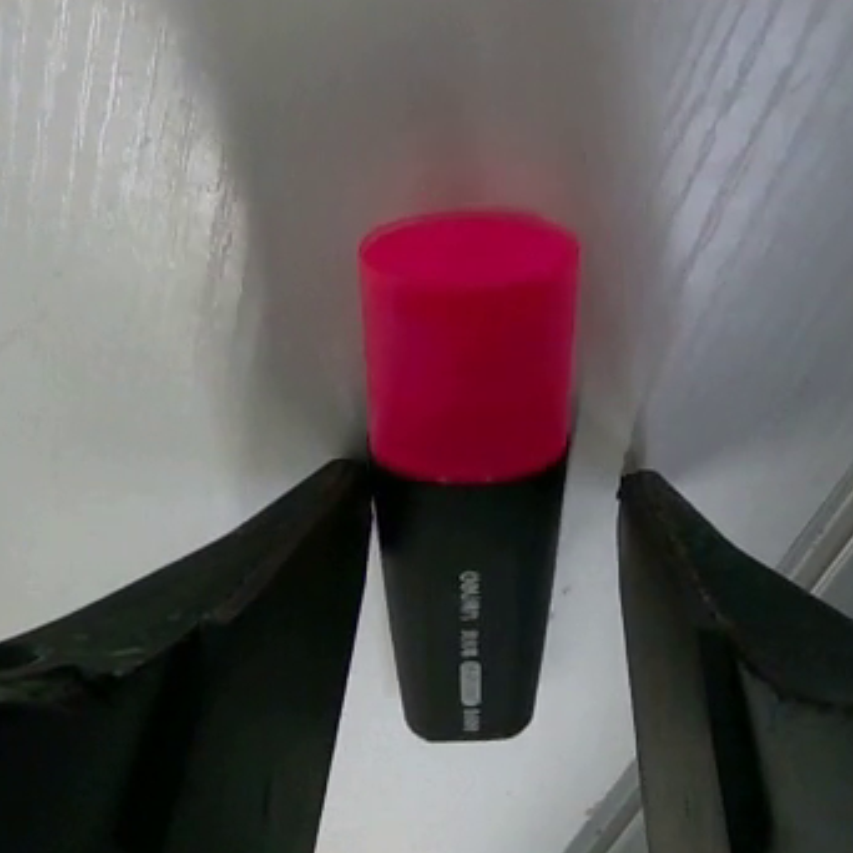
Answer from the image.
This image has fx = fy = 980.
Would the pink cap located at [467, 293] go between two walls 0.045 m apart? Yes or no?
Answer:
yes
camera to the pink cap located at [467, 293] distance pls
[m] Round it.
Answer:
Somewhere near 0.11 m.
